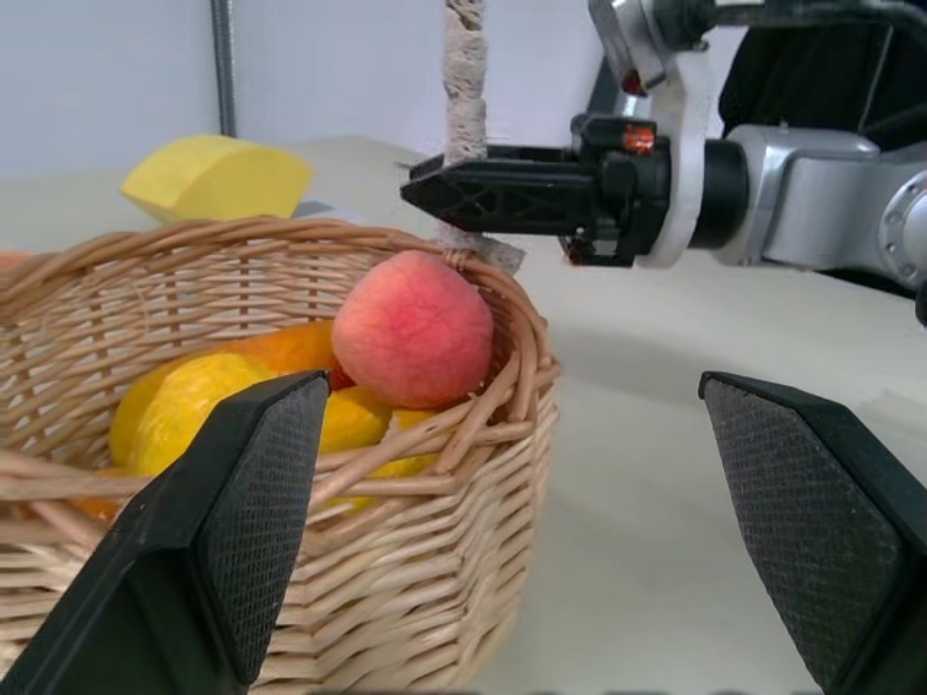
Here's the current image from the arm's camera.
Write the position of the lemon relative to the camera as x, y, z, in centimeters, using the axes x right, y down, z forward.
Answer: (-9.2, 1.5, 19.0)
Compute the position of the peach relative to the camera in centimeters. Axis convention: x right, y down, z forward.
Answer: (-1.8, -0.9, 20.7)
